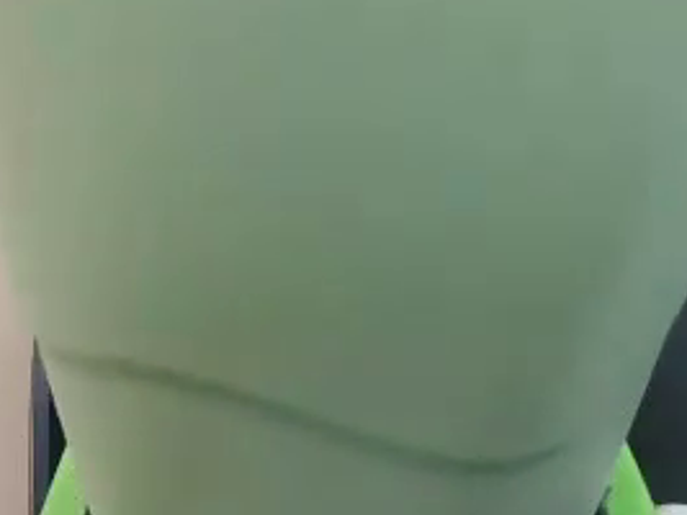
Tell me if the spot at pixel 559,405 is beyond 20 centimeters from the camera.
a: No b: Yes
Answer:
a
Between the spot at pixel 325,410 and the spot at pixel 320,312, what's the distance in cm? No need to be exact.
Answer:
1 centimeter
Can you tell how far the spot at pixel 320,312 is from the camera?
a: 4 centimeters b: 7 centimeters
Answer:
b
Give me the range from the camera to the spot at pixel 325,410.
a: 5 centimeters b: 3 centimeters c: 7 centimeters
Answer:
c
